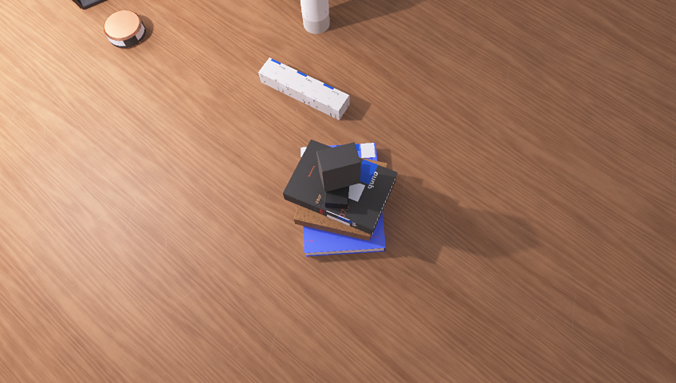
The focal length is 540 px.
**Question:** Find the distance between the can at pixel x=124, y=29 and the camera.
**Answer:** 119.5 centimetres.

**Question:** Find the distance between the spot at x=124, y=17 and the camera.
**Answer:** 120.8 centimetres.

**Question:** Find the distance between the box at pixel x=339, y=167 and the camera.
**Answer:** 87.7 centimetres.

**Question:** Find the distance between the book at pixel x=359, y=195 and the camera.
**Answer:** 97.2 centimetres.

